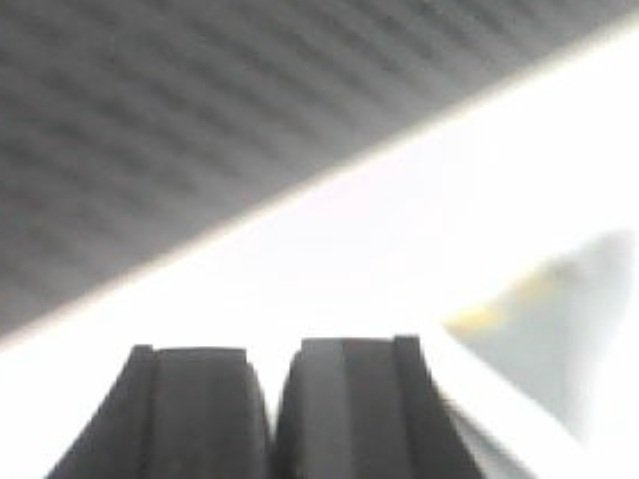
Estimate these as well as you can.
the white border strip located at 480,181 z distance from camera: 0.41 metres
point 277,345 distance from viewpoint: 0.39 metres
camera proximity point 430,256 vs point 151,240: point 151,240
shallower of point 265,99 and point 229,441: point 229,441
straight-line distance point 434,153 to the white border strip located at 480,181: 0.03 metres
